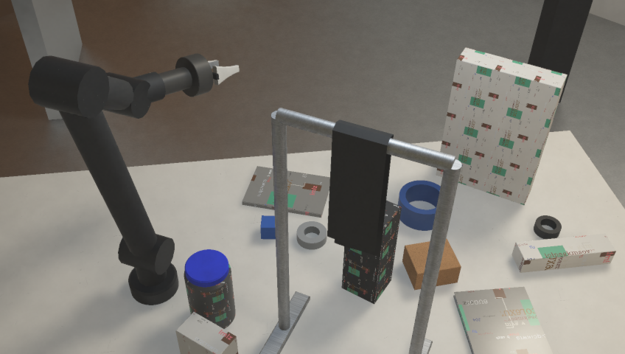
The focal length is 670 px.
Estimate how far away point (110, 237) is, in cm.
135.3
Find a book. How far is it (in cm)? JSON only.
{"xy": [300, 192], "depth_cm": 144.5}
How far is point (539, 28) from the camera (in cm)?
261.8
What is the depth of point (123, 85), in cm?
107.7
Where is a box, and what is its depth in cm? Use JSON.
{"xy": [563, 253], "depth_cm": 128.4}
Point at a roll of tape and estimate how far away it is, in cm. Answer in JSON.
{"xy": [310, 241], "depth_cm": 132.5}
